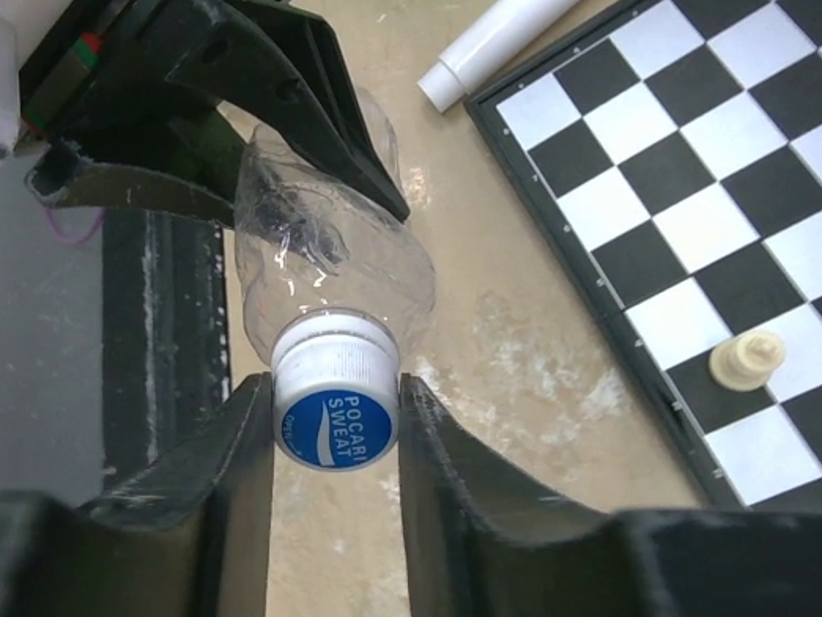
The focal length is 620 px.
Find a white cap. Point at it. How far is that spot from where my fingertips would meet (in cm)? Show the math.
Where the fingertips would meet: at (338, 389), depth ≈ 14.9 cm
White cap: at (334, 364), depth ≈ 13.5 cm
Ahead = object depth - fingertip depth = 13.5 - 14.9 = -1.4 cm
Right of the fingertips ≈ -0.1 cm
Down from the fingertips ≈ -0.7 cm
Distance = √(ahead² + right² + down²) = √((-1.4)² + (-0.1)² + (-0.7)²) = 1.6 cm
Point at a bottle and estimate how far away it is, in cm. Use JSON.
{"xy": [337, 277], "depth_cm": 16.3}
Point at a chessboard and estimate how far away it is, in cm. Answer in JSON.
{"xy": [663, 140], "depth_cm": 32.7}
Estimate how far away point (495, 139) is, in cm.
36.7
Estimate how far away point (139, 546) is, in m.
0.045
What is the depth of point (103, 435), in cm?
46.2
